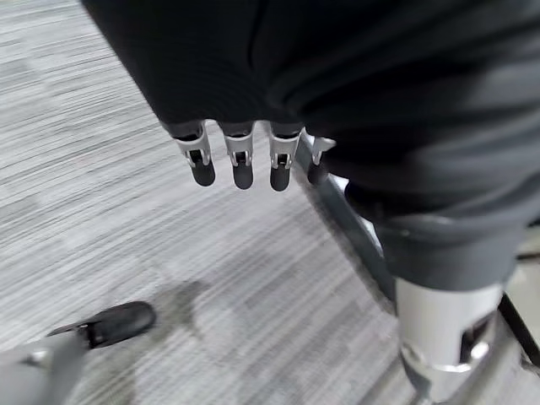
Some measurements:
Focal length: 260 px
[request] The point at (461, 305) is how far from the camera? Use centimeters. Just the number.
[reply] 6.9
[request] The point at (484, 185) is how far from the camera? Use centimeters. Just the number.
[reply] 4.9
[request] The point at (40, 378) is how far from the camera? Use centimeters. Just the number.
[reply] 26.4
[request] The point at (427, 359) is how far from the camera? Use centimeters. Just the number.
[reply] 10.6
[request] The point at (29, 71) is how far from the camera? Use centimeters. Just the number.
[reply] 57.8
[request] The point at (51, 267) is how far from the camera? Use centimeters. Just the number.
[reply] 51.2
